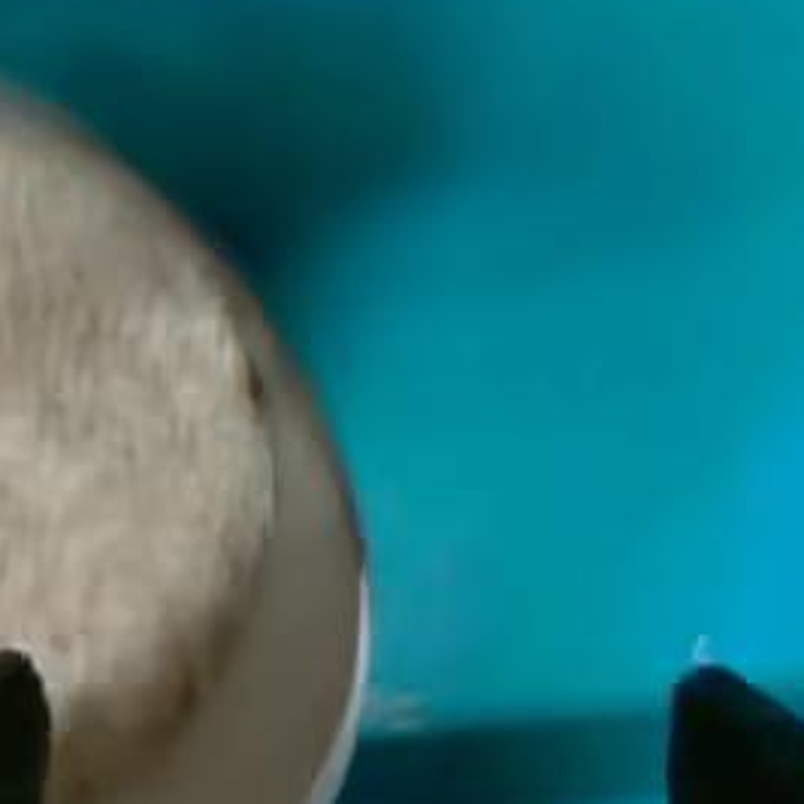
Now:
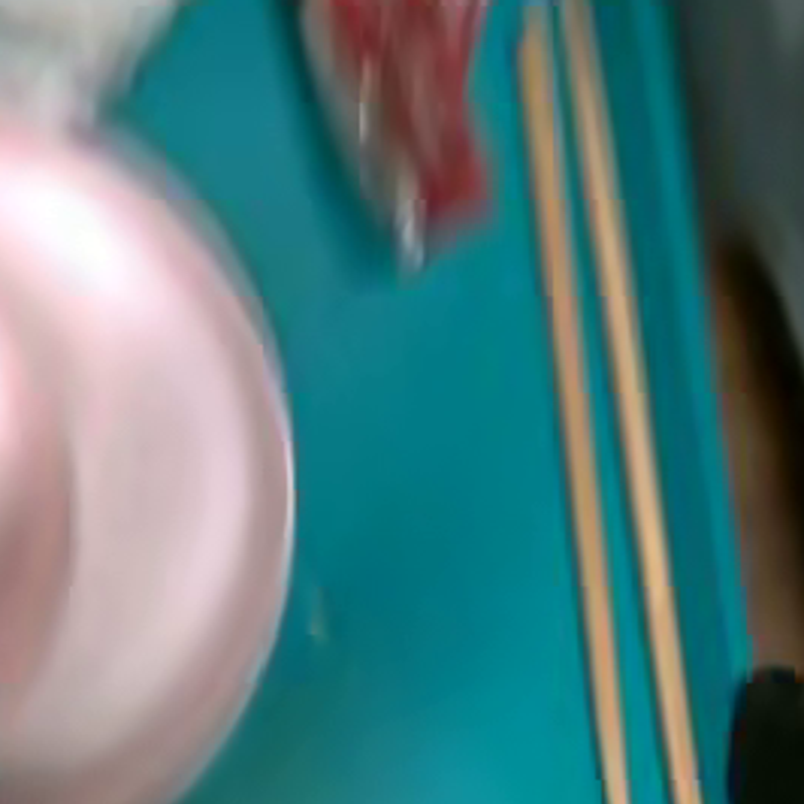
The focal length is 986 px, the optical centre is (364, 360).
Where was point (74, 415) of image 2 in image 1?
out of view
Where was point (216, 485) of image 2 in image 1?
out of view
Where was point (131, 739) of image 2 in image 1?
out of view
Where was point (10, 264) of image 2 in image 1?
out of view
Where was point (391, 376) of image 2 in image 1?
out of view
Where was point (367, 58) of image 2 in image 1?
out of view
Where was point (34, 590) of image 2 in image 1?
out of view
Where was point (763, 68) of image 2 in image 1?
out of view
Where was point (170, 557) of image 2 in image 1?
out of view
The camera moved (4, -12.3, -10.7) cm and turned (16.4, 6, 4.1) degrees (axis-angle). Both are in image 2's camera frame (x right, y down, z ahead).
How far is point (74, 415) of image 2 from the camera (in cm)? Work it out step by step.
Same point in image 1: out of view, so can't triangulate
Depth: about 22.0 cm
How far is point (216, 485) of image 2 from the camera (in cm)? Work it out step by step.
Same point in image 1: out of view, so can't triangulate
Depth: about 22.6 cm
